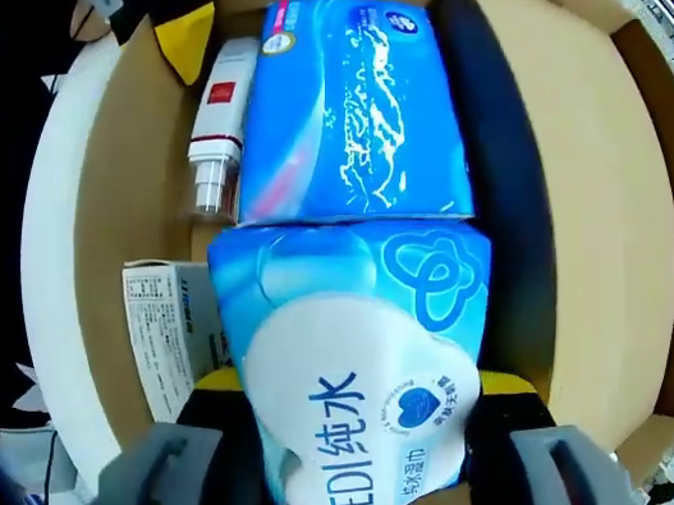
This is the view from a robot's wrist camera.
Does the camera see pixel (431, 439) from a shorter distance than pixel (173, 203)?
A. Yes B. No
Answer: A.
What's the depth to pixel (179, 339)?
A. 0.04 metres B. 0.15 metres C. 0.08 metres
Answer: C.
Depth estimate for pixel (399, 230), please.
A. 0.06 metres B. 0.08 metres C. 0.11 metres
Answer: B.
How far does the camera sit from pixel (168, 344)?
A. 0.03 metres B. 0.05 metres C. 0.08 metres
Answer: C.
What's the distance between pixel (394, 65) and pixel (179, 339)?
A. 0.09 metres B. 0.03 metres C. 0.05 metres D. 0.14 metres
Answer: D.
